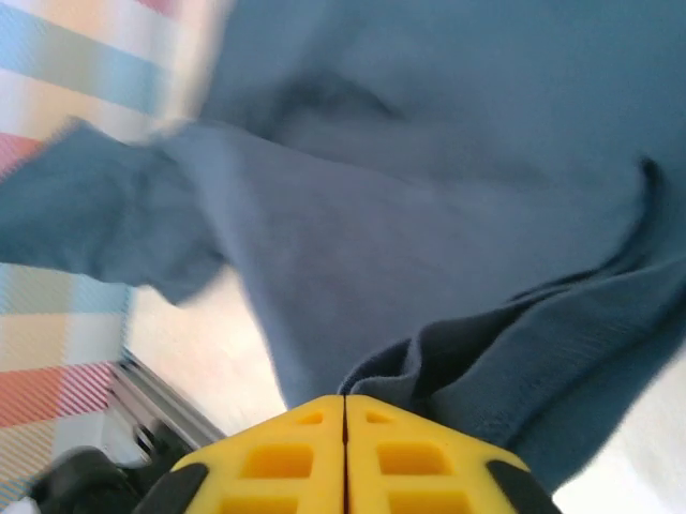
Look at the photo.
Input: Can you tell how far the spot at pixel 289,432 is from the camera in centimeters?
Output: I'd say 7.2 centimetres.
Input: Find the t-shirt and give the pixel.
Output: 429,161
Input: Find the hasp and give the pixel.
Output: I don't see any hasp in this image.
